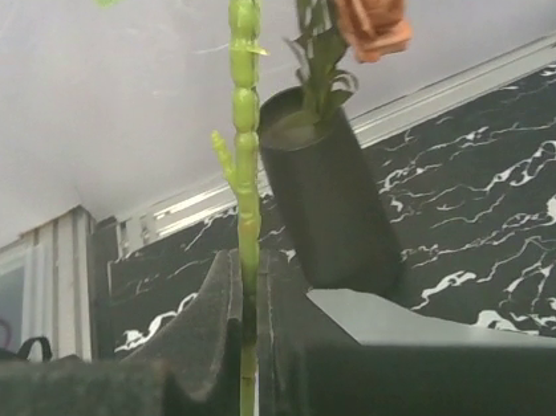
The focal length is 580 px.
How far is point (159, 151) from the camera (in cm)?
75.0
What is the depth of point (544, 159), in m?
0.589
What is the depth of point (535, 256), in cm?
52.7
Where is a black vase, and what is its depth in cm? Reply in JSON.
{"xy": [333, 202], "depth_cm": 45.8}
